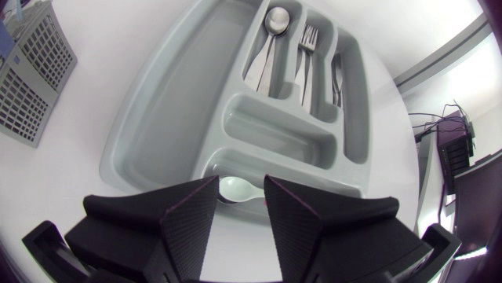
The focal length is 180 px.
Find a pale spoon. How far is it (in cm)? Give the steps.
Pixel: (228, 187)
Opposite edges: (241, 178), (241, 202)
Size in pixels = 202 − 178 = 24 px
Physical size ≈ 2.3 cm
Distance = focal length × physical size / size in pixels = 180 × 2.3 / 24 = 17.2 cm
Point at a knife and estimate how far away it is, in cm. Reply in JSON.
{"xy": [337, 71], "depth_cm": 28.4}
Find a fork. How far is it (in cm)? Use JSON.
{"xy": [308, 47], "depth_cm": 27.1}
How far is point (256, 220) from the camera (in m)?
0.172
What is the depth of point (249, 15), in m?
0.267
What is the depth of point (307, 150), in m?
0.202
